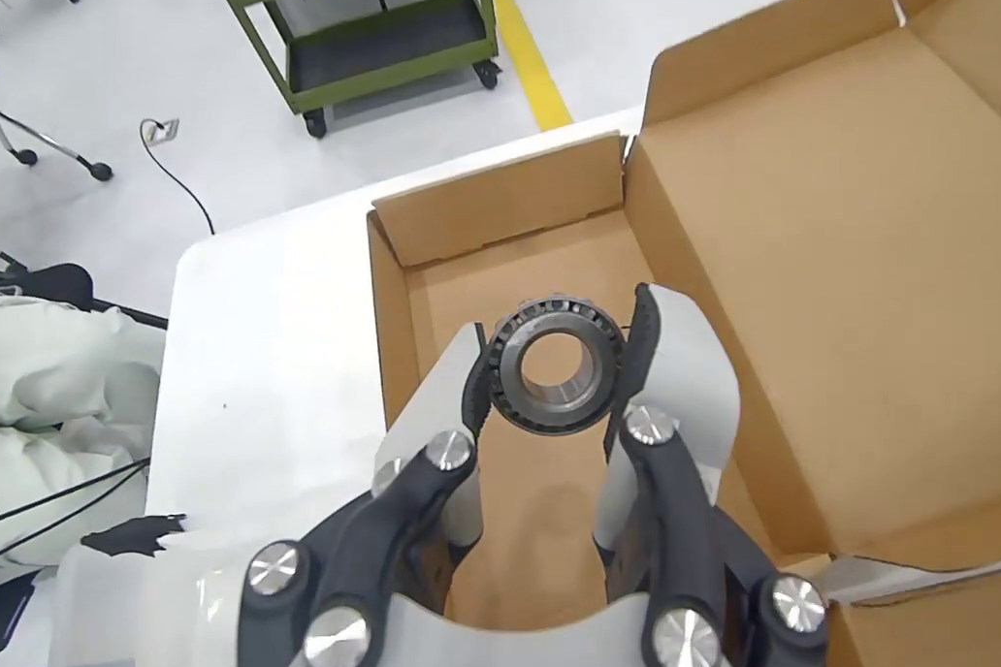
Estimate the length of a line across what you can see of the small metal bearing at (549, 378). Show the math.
True size ≈ 3.8 cm
Opposite edges: (536, 432), (570, 297)
Apparent size = √((570 - 536)² + (432 - 297)²) = 139 px
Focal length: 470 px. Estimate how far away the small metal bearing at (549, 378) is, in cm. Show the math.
Distance = focal length · true size / apparent size = 470 · 3.8 / 139 = 12.8 cm
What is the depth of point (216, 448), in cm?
36.2
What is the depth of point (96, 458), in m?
0.563
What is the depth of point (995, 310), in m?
0.221
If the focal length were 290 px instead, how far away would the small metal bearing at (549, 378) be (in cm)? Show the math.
Distance = focal length · true size / apparent size = 290 · 3.8 / 139 = 7.9 cm
